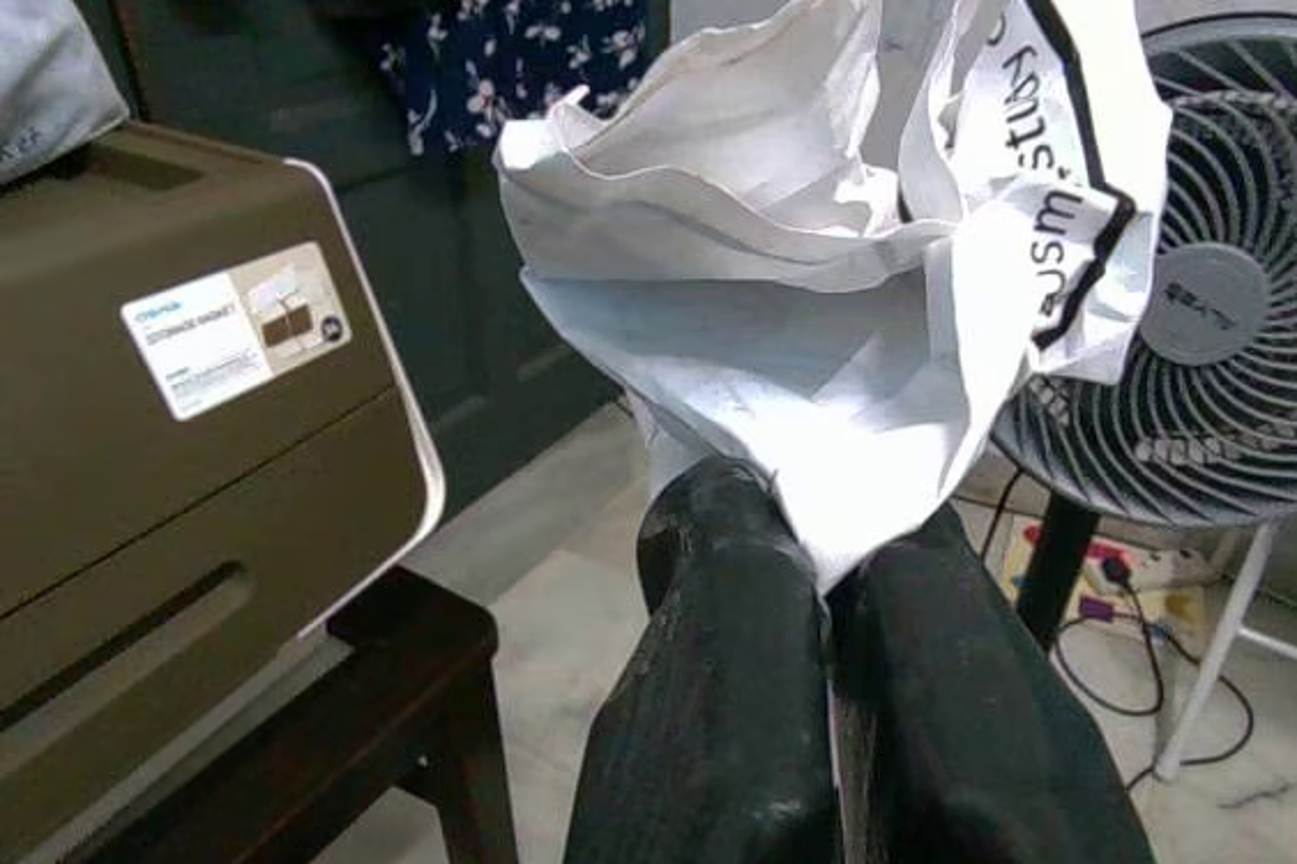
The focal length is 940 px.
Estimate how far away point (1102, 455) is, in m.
0.517
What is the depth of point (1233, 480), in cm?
49.1
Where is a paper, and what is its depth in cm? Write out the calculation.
Location: (800, 328)
Endpoints: (624, 384), (1143, 67)
Span in the image = √((1143 − 624)² + (384 − 67)²) = 608 px
Real span ≈ 7.3 cm
Distance = focal length × real span ÷ span in the image = 940 × 7.3 ÷ 608 = 11.3 cm
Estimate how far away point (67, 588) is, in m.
0.351
